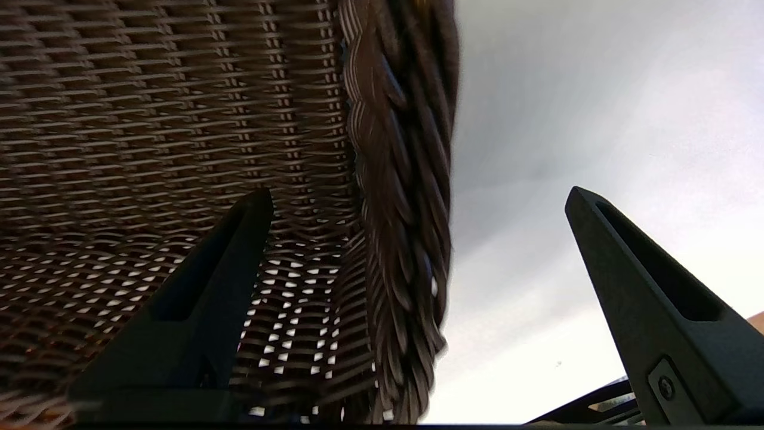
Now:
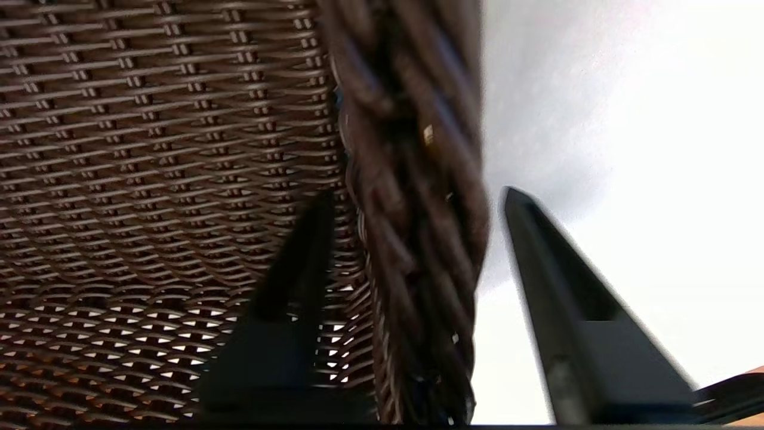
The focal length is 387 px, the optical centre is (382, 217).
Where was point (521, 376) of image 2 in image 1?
[504, 353]
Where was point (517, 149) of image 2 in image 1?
[500, 122]
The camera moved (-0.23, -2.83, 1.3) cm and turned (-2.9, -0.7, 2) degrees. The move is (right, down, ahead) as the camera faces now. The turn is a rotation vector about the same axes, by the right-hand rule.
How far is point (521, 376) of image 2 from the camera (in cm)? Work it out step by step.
In image 1: (504, 353)
Lens distortion: small
Corrected for the turn = (504, 353) rotated by (2.9, 0.7, -2) degrees = (512, 328)
Parallax in y = 328 − 376 = -48 px
Pixels from centre = 328 − 217 = 111 px
Depth = (focal length × move down − pixels from centre × move ahead) ÷ parallax = (387 × (-2.83) − 111 × 1.3) ÷ (-48) = (-1095.21 − 144.3) ÷ (-48) = -1239.51 ÷ (-48) = 25.8 cm
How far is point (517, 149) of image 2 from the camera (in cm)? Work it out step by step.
In image 1: (500, 122)
Lens distortion: small
Corrected for the turn = (500, 122) rotated by (2.9, 0.7, -2) degrees = (503, 96)
Parallax in y = 96 − 149 = -53 px
Pixels from centre = 96 − 217 = -121 px
Depth = (focal length × move down − pixels from centre × move ahead) ÷ parallax = (387 × (-2.83) − (-121) × 1.3) ÷ (-53) = (-1095.21 − (-157.3)) ÷ (-53) = -937.91 ÷ (-53) = 17.7 cm
